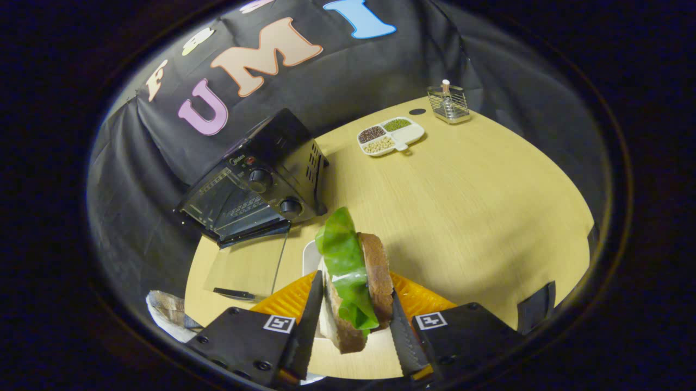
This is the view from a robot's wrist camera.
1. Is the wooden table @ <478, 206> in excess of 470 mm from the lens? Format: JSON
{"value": false}
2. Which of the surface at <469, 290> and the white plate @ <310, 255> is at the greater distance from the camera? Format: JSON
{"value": "white plate @ <310, 255>"}
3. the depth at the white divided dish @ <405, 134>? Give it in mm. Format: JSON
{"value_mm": 345}
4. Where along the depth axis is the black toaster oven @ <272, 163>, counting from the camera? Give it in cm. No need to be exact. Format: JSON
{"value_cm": 22}
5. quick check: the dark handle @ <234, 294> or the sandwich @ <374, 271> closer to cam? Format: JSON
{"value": "sandwich"}
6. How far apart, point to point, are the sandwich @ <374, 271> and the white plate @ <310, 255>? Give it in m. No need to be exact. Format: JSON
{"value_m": 0.14}
